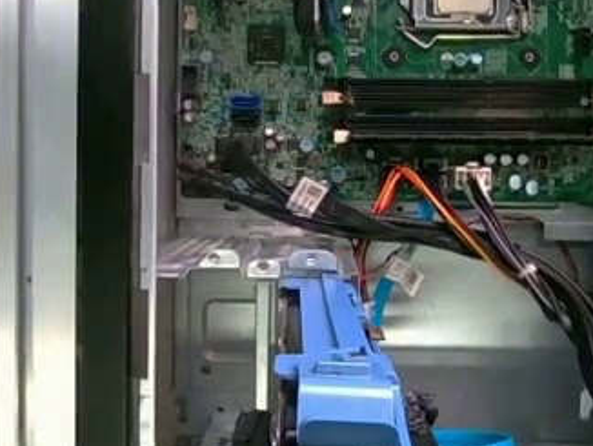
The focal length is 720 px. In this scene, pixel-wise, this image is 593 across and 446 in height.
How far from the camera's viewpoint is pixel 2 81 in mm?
420

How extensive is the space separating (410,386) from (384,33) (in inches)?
7.96

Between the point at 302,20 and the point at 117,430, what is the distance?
19.3 cm

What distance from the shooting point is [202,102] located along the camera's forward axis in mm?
398

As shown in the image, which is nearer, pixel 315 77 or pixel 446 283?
pixel 315 77

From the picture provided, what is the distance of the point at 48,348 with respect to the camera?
43.2 cm

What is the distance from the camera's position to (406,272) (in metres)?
0.369

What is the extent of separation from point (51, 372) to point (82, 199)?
0.721 feet

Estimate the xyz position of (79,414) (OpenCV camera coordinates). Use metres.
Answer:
(-0.076, 0.066, 0.256)

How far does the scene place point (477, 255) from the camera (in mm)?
353

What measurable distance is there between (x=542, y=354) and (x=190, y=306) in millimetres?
206

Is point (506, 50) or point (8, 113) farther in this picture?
point (8, 113)

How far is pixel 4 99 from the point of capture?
0.421 meters

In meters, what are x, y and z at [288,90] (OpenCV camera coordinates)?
(-0.004, -0.074, 0.397)

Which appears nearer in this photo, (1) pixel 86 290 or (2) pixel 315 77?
(1) pixel 86 290

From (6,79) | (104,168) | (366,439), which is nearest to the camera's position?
(366,439)

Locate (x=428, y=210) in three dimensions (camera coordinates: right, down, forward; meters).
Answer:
(0.066, -0.007, 0.361)

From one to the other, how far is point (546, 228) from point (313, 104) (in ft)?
0.483

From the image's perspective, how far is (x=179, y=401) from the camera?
0.424 meters

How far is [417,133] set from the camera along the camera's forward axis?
388 mm

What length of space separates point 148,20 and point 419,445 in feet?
0.568

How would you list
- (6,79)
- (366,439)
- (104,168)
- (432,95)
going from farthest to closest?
(6,79)
(432,95)
(104,168)
(366,439)

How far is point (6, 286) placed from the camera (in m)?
0.431
